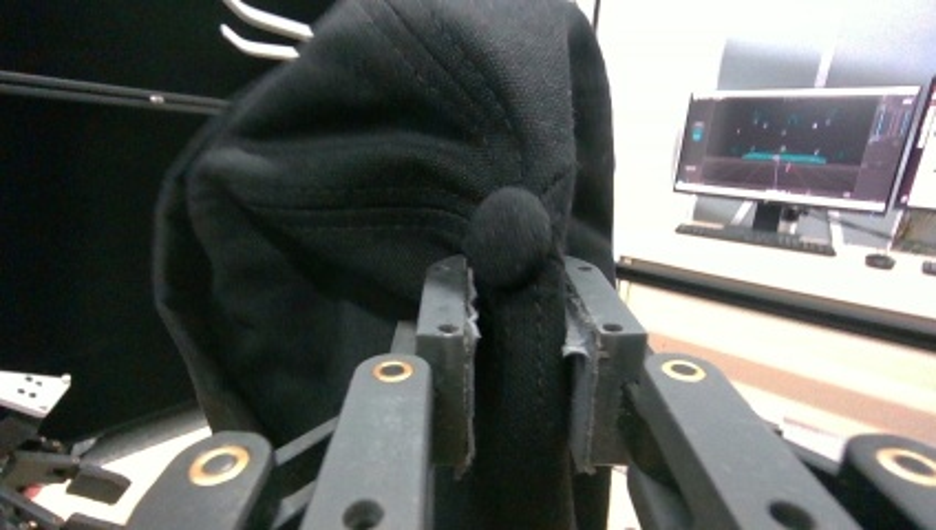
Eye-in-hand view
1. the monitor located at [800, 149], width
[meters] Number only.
0.36
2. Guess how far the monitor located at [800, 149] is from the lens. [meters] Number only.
1.45
